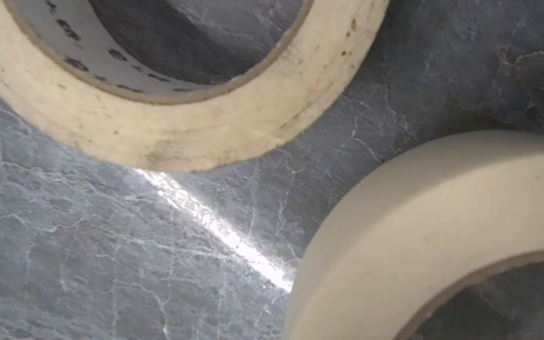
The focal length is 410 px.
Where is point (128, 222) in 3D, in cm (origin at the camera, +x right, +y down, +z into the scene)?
(-5.0, 1.7, 15.4)

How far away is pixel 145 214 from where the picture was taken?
15.2 cm

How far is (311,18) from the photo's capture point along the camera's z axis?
95 mm

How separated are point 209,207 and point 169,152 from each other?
0.045 meters

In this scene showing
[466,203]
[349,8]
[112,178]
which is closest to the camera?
[466,203]

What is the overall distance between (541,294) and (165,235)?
0.139 metres

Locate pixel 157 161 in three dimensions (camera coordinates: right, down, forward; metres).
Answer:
(-0.028, -0.002, 0.108)

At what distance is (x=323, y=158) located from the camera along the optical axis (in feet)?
0.458

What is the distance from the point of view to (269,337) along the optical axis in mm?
158

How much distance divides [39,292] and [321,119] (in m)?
0.121

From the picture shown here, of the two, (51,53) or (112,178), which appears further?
(112,178)

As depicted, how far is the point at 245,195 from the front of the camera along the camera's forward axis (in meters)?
0.146

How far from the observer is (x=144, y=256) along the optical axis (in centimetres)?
15.6

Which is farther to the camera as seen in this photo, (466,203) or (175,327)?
(175,327)

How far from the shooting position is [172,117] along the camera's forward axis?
0.104 meters

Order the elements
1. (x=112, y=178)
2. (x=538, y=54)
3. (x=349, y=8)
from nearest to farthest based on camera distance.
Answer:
(x=349, y=8) < (x=538, y=54) < (x=112, y=178)

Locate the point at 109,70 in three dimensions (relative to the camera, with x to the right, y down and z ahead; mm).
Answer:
(-43, -25, 115)

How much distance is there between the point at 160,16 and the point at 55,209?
74mm

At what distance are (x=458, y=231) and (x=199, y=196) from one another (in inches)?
3.76

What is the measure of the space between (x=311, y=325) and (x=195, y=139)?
0.166 ft

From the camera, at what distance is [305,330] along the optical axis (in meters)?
0.081

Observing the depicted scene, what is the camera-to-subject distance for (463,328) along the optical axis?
5.80 inches

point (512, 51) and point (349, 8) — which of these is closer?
point (349, 8)
